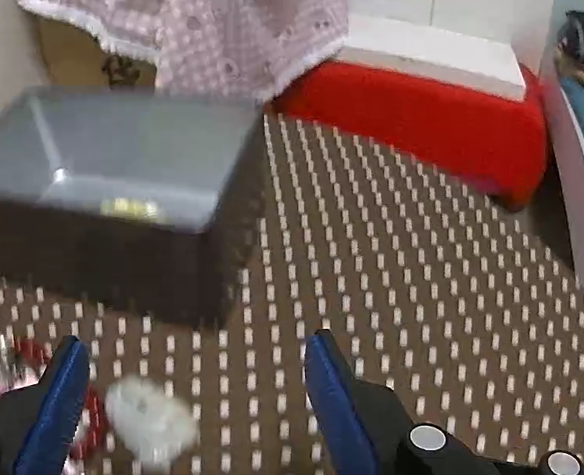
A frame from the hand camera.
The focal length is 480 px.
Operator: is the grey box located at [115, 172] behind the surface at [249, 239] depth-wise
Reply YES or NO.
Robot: YES
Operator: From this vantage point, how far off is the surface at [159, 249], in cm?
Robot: ~18.4 centimeters
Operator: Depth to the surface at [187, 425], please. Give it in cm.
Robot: ~18.0 centimeters
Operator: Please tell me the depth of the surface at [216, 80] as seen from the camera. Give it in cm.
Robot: ~83.2 centimeters
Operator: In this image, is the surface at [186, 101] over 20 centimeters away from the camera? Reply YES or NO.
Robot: YES
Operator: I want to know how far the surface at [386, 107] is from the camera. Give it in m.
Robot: ~1.252 meters
